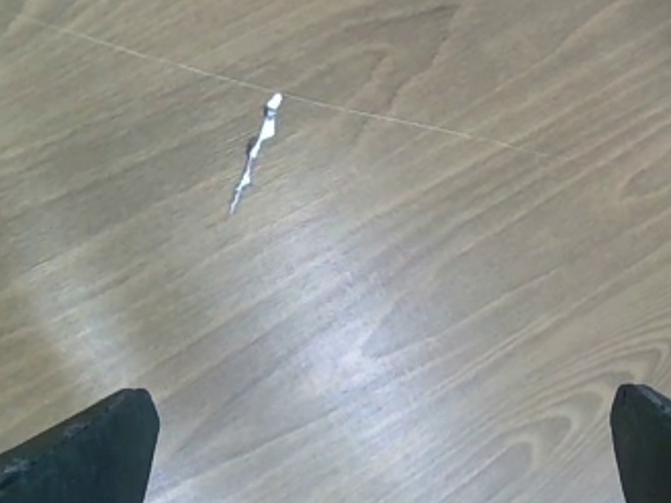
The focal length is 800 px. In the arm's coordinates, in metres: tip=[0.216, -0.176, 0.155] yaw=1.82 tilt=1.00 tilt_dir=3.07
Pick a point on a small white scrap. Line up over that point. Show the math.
Small white scrap: at (275, 101)
Going straight down, the gripper lands at: (202, 377)
Error right in the picture: about 0.026 m
Error up in the picture: about 0.102 m
Picture right, in the arm's axes = (cos(yaw), sin(yaw)) = (cos(1.82), sin(1.82)) = (-0.247, 0.969)
Picture up, in the arm's axes = (-sin(yaw), cos(yaw)) = (-0.969, -0.247)
Move = error right * picture right + error up * picture up = 0.026 * (-0.247, 0.969) + 0.102 * (-0.969, -0.247) = (-0.105, 0.000) m
Goal = tip + move = (0.216, -0.176) + (-0.105, 0.000) = (0.111, -0.176) m
Distance to move = sqrt((-0.105)^2 + 0.000^2) = 0.105 m
Already lined up (within 0.02 m)? 0.105 >= 0.02, so no
